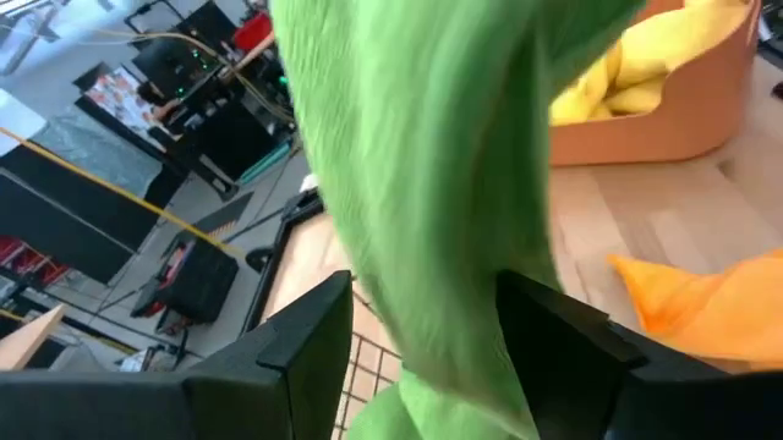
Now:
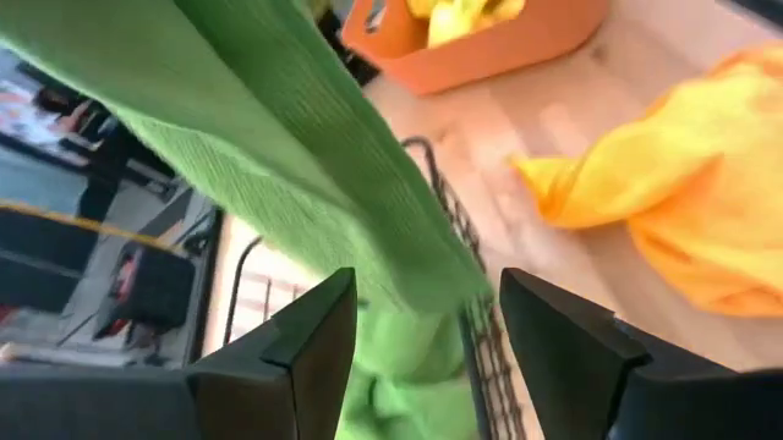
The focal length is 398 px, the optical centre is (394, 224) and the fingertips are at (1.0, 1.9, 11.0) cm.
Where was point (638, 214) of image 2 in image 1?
[767, 361]
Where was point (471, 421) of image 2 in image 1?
out of view
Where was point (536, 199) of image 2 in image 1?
[637, 307]
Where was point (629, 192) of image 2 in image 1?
[763, 338]
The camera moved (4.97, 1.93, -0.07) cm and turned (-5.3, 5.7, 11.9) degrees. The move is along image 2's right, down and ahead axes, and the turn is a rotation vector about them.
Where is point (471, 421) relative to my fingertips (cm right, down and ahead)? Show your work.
Same point in image 1: out of view, so can't triangulate
Depth ≈ 26.5 cm
Right of the camera = (x - centre x) × depth / focal length = (471 - 394) × 26.5 / 398 = 5.1 cm
Down from the camera = (y - centre y) × depth / focal length = (421 - 224) × 26.5 / 398 = 13.1 cm
From the fingertips = (right, down, depth) - fingertips = (5.1, 13.1, 26.5) - (1.0, 1.9, 11.0) = (4.1, 11.2, 15.5) cm
Between the fingers? no
